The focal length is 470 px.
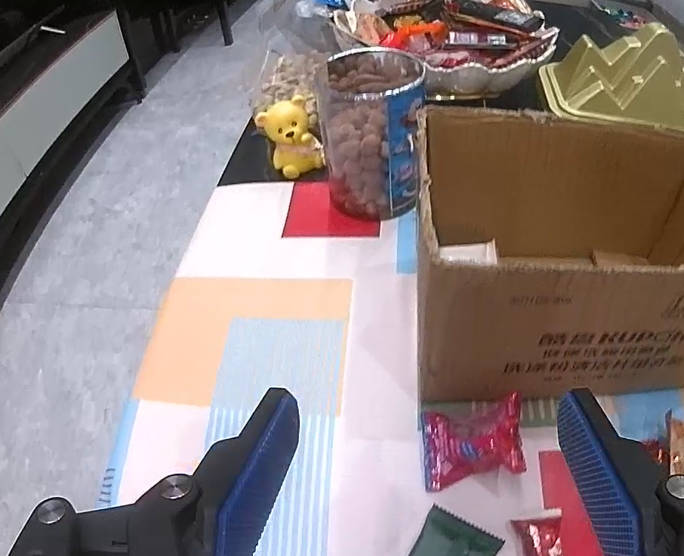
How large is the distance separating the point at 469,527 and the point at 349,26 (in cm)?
53.9

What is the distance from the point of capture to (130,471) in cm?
31.4

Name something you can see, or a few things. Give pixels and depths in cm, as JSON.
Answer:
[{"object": "small red packet", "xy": [541, 552], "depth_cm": 22.9}, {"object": "nut jar", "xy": [371, 133], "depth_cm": 37.3}, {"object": "gold tin", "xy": [634, 80], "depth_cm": 34.3}, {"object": "open cardboard box", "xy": [593, 337], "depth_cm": 23.7}]

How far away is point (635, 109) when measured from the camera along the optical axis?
0.35 meters

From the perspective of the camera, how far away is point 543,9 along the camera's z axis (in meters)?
0.83

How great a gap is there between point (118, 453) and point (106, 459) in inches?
20.82

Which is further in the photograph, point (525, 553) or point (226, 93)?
point (226, 93)

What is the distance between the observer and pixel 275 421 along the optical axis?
0.348 feet

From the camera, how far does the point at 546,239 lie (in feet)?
1.22

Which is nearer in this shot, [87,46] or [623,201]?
[623,201]

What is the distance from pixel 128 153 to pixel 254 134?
1.00m

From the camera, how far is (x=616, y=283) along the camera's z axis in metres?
0.20

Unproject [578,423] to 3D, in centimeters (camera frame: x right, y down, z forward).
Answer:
(5.3, 3.4, 9.3)

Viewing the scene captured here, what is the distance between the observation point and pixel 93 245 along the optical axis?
3.617ft

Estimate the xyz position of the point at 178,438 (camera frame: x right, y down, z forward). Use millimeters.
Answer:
(-130, 121, 330)

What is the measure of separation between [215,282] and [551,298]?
30.5 centimetres

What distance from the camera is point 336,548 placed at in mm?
268

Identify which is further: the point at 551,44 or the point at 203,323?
the point at 551,44
